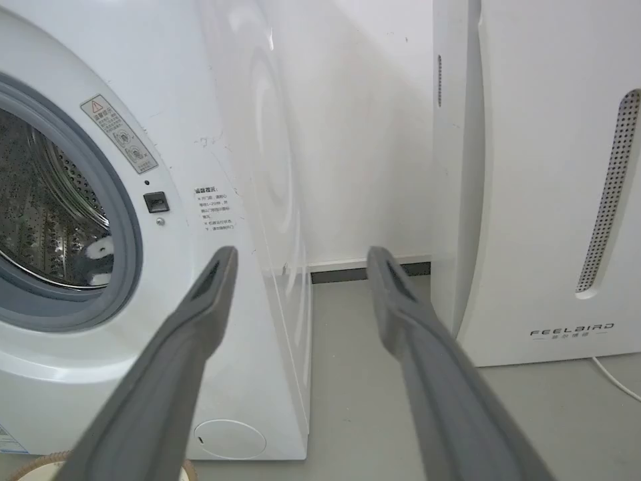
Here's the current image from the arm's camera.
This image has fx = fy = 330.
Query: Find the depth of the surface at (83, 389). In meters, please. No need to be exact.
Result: 0.45 meters
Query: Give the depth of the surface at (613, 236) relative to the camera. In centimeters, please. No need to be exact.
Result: 50 centimeters
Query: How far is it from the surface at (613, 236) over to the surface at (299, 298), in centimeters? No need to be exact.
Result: 51 centimeters
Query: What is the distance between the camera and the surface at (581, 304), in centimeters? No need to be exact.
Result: 57 centimeters
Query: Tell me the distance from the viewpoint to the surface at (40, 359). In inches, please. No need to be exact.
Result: 18 inches
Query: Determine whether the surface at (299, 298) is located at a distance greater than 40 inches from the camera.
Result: no
